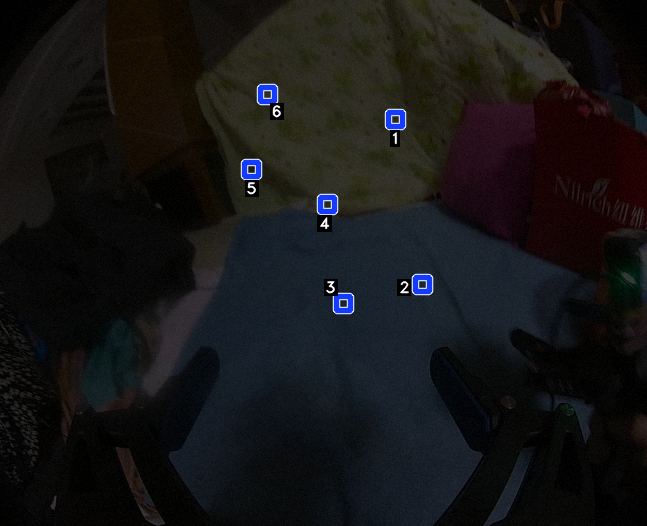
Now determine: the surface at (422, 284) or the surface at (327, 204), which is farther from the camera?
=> the surface at (327, 204)
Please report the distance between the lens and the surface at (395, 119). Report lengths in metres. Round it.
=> 0.85 m
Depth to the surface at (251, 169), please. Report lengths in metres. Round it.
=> 1.01 m
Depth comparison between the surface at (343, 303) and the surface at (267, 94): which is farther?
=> the surface at (267, 94)
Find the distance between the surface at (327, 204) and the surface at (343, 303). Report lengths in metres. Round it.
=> 0.52 m
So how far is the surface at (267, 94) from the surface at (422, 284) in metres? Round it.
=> 0.99 m
